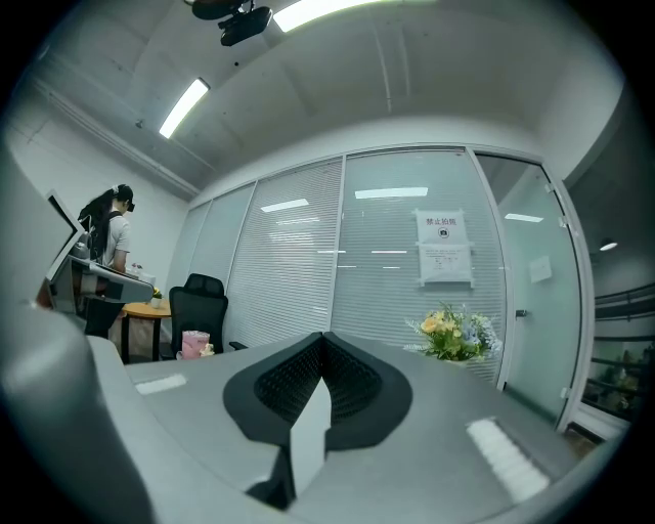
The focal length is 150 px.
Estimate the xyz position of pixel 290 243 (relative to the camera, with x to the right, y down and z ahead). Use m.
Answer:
(-0.283, -0.128, 1.185)

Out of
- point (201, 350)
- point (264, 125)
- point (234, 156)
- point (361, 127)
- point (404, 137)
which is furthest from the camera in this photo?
point (234, 156)

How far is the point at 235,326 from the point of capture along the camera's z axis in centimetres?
118.0

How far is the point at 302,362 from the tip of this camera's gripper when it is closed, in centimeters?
2.5

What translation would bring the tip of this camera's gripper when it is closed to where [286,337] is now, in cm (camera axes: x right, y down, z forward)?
(-27.1, 48.3, 87.8)

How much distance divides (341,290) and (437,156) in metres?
1.257

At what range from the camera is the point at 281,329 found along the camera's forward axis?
101.5 cm

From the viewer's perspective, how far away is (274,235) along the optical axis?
4.167ft

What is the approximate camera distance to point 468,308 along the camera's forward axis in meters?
0.647

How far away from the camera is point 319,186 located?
123.7 cm

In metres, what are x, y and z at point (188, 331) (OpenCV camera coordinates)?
(-1.052, 0.548, 0.889)

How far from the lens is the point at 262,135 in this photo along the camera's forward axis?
6.601 feet

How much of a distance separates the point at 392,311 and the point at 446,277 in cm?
36.0

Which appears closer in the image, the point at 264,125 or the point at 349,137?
the point at 349,137

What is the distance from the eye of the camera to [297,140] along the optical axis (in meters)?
1.579

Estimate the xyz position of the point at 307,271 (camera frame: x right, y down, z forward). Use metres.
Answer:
(-0.131, 0.085, 1.060)

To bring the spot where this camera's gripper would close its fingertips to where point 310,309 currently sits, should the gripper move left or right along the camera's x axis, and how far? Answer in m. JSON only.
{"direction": "left", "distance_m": 0.096}

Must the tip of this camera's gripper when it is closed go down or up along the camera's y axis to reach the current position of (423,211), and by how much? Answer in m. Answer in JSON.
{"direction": "up", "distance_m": 0.359}

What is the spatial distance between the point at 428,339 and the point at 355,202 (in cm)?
97.4

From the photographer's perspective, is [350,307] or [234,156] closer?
[350,307]

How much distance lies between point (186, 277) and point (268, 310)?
169.8 centimetres

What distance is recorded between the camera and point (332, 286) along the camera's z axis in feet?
3.154

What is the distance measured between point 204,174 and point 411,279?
12.334ft

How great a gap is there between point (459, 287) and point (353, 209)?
82.6 cm

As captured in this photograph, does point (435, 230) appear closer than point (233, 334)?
Yes

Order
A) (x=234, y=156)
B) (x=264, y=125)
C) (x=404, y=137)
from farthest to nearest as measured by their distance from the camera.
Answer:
(x=234, y=156) → (x=264, y=125) → (x=404, y=137)

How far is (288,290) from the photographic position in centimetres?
108.0
